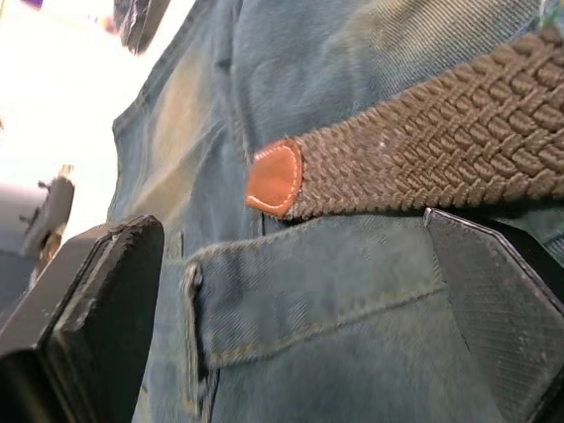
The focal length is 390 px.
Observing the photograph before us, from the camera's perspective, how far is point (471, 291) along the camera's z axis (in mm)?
80

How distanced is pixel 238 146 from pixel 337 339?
105 mm

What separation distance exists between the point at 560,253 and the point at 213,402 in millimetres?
120

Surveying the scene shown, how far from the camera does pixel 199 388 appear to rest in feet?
0.482

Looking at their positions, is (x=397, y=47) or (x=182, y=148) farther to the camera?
(x=182, y=148)

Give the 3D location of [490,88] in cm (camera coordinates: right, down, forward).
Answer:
(4.4, -2.6, 8.2)

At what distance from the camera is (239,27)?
0.211 meters

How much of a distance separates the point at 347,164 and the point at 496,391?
0.067m

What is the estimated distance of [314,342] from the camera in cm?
11.9

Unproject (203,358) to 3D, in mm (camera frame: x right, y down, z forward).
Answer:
(-30, 57, 149)

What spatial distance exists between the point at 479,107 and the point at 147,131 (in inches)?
13.25

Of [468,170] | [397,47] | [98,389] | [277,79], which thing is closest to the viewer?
[98,389]

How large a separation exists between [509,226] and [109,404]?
0.264 ft

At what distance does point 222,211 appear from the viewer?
181mm

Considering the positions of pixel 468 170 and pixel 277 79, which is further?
pixel 277 79

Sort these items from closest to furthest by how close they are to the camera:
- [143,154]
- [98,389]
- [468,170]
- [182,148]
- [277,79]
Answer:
1. [98,389]
2. [468,170]
3. [277,79]
4. [182,148]
5. [143,154]

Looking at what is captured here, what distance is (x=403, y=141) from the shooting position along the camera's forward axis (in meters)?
0.099

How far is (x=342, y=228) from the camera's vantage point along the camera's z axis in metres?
0.121

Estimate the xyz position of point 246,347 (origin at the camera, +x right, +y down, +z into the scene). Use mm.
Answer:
(-13, 48, 138)

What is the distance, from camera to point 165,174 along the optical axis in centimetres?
28.8

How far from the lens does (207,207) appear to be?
19.8 centimetres

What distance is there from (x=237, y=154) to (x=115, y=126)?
0.313 metres

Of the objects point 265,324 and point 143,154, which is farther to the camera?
point 143,154
